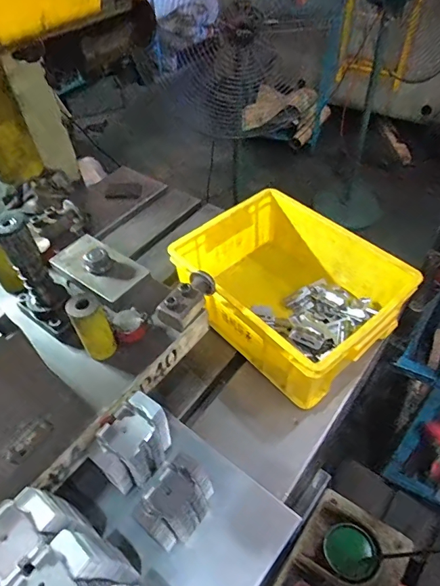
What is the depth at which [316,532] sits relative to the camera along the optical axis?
0.643m

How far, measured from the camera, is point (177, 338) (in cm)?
58.6

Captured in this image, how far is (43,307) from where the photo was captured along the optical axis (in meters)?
0.579

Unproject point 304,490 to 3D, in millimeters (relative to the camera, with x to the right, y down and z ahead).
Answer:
(168, 394, 822)

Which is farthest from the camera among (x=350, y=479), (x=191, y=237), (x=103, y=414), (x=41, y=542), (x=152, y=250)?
(x=350, y=479)

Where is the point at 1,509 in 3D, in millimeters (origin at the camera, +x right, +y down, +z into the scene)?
(-206, 205, 389)

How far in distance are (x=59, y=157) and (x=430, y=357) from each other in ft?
5.148

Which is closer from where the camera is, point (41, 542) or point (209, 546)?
point (41, 542)

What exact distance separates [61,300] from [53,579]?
332 mm

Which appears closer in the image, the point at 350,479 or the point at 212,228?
the point at 212,228

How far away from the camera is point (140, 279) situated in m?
0.635

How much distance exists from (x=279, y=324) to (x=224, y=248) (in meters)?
0.191

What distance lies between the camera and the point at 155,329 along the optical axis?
59.4 cm

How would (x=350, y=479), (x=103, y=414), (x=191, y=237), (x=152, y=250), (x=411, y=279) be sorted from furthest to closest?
1. (x=350, y=479)
2. (x=152, y=250)
3. (x=191, y=237)
4. (x=411, y=279)
5. (x=103, y=414)

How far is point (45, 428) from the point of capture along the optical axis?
1.668 ft

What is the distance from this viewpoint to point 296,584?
594 mm

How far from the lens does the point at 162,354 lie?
578 millimetres

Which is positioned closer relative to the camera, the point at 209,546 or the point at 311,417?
the point at 209,546

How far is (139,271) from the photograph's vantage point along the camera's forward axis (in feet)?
2.123

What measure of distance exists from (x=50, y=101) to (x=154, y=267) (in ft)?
1.384

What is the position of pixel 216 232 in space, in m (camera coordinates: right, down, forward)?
(-0.007, -0.112, 0.763)

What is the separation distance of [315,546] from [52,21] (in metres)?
0.710

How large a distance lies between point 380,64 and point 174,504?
2.760 metres
